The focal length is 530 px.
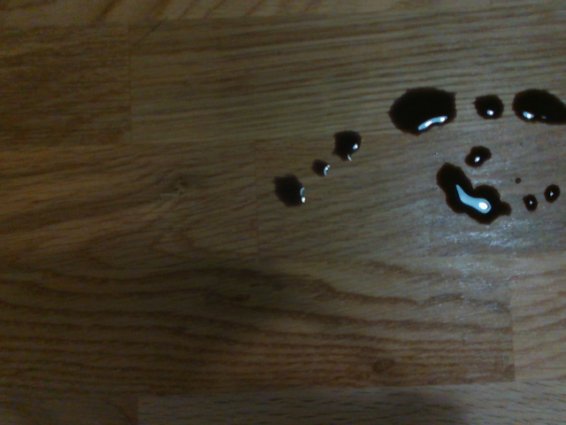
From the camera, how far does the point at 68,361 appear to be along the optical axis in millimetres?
205

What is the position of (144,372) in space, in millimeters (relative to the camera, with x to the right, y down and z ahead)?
(-53, 62, 204)

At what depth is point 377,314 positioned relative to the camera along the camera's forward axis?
20.5 cm

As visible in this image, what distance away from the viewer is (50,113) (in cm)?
20.8

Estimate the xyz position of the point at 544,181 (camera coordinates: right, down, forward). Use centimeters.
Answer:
(10.0, -1.0, 20.7)

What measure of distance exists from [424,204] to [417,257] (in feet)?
0.067

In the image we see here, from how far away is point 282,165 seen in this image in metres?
0.207

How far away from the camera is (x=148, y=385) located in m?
0.204

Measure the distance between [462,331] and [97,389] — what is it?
0.458 ft

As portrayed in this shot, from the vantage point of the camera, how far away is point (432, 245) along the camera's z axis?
20.6cm

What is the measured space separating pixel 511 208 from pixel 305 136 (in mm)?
84

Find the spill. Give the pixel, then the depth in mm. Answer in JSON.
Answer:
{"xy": [478, 157], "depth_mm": 208}

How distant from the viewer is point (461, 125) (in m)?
0.208

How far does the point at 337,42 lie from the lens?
0.209 meters

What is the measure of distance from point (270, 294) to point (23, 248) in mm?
96
